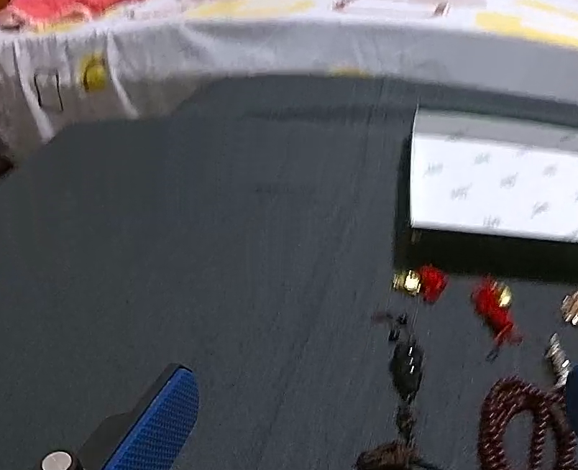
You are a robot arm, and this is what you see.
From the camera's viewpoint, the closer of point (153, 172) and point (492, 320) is point (492, 320).
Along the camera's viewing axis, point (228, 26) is 734 millimeters out.
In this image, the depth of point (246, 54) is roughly 739 millimeters.
